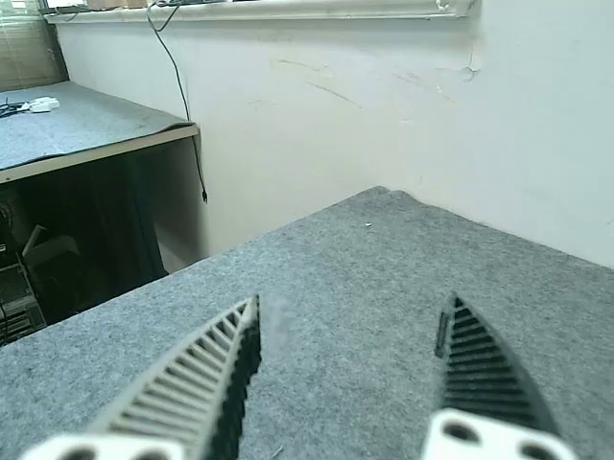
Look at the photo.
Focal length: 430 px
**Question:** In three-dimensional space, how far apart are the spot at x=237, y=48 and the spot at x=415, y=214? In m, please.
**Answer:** approx 0.504 m

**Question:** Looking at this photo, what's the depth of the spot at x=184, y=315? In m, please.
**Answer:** Its depth is about 0.430 m.

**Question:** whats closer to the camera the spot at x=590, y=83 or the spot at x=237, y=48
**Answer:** Looks like the spot at x=590, y=83.

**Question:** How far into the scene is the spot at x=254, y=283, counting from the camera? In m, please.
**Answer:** It's about 0.474 m away.

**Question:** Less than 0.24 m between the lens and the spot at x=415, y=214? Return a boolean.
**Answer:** False

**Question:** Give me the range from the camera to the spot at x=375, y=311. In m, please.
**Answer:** Its depth is about 0.420 m.

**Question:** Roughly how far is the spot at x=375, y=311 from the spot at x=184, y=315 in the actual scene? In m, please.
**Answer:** Just about 0.188 m.

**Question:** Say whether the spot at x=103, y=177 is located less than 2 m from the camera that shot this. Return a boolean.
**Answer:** True

